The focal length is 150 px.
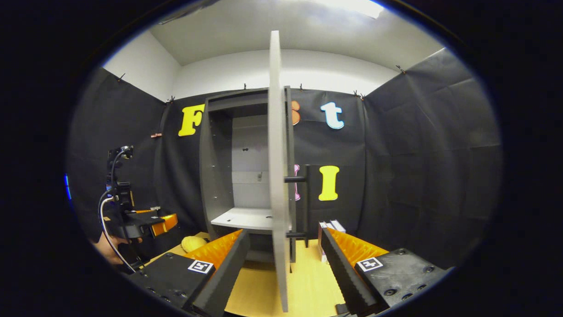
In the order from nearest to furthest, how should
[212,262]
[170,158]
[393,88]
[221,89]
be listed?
[212,262] < [393,88] < [170,158] < [221,89]

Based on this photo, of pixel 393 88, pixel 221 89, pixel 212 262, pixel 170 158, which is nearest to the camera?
pixel 212 262

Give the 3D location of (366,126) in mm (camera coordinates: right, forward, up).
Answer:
(693, 1044, 303)

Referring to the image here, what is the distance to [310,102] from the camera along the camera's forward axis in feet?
3.549

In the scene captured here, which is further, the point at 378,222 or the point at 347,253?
the point at 378,222

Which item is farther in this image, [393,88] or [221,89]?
[221,89]

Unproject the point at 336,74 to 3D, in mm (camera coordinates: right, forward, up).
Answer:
(551, 1199, 986)

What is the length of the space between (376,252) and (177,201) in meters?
1.226

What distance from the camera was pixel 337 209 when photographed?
3.268ft

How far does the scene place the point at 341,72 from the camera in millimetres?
1212

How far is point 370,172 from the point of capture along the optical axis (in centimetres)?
96.9

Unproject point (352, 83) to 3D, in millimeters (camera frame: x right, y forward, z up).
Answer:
(701, 1171, 864)

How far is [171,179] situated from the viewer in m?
0.890

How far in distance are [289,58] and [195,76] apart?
0.974 m

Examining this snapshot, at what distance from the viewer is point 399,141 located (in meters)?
0.710

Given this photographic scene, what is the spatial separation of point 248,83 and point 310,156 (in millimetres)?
881

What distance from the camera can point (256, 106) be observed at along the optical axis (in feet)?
1.948

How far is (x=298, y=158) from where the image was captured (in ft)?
3.375

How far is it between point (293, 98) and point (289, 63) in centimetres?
55.6

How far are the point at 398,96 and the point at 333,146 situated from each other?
662 mm

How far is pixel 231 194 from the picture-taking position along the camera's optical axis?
76.8 cm

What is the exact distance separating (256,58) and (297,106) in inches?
31.58

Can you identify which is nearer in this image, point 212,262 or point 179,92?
point 212,262
